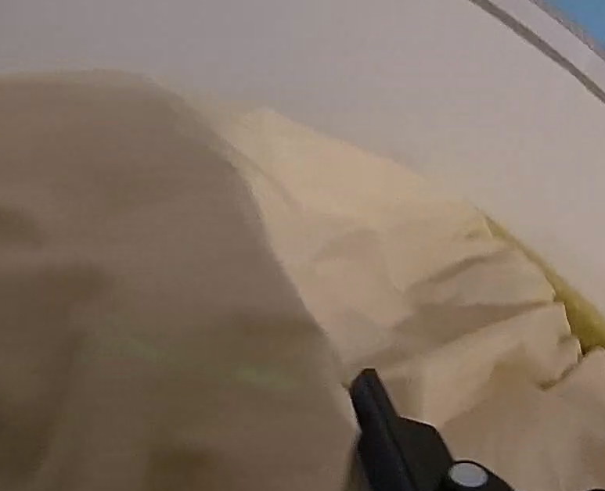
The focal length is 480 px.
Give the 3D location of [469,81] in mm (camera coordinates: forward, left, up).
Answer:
(257, -98, 94)

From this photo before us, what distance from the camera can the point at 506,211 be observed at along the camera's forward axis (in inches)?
11.64

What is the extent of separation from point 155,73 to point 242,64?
0.259 feet

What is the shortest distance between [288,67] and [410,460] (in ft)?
0.875

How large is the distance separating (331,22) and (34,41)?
0.922 ft

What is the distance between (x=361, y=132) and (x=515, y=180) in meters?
0.103

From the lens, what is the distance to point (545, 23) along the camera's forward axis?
0.695 feet

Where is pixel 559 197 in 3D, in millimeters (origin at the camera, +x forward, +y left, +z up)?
(274, -164, 31)

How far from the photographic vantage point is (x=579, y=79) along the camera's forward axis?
8.79 inches

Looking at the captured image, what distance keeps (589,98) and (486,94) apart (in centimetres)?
6.3

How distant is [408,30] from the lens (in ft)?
0.828

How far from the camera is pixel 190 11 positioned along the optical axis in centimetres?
29.4

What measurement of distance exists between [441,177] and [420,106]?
4.9 cm

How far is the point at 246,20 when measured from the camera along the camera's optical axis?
28.6 cm

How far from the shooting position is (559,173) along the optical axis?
0.265 meters

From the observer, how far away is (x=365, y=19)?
0.259 m

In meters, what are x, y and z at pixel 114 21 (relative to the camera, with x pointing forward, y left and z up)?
(0.320, 0.138, 0.173)

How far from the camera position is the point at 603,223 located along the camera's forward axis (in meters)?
0.269
